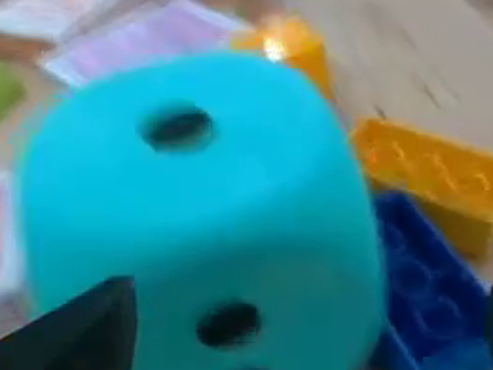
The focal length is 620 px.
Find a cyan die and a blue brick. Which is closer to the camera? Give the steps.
Cyan die: at (190, 186), depth ≈ 12.8 cm
Blue brick: at (435, 355), depth ≈ 16.7 cm
Depths: 12.8 < 16.7
Closer: cyan die
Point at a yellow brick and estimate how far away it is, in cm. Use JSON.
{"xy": [465, 185], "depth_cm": 21.2}
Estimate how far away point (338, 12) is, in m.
0.357
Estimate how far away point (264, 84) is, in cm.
15.1
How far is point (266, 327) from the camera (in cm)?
14.0
